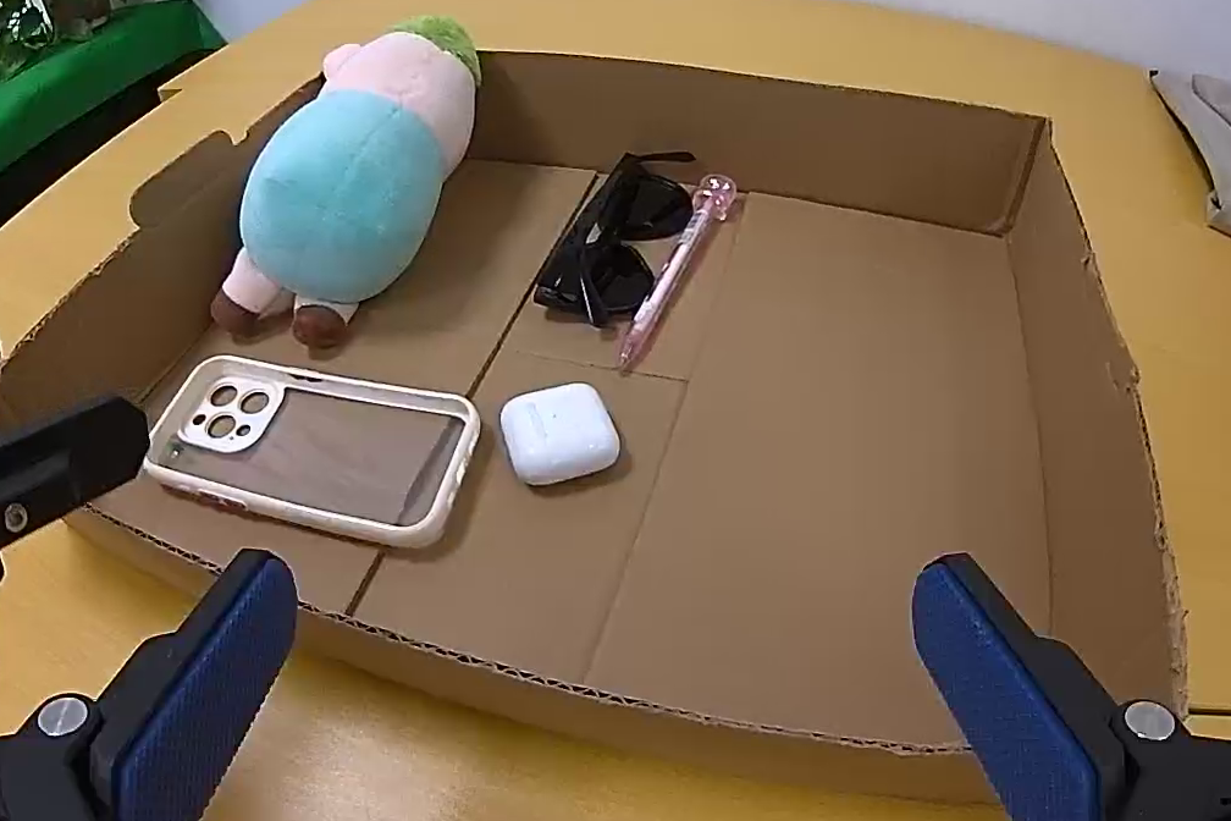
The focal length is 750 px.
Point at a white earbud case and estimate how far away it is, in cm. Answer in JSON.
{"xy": [561, 431], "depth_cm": 27.6}
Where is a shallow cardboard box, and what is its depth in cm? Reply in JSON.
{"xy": [1092, 291], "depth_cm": 25.4}
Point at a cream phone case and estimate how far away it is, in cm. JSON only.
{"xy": [316, 431], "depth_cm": 30.6}
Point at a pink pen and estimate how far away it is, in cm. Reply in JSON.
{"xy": [677, 273], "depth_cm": 37.3}
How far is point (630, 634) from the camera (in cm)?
23.9
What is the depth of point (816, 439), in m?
0.30
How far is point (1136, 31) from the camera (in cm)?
65.8
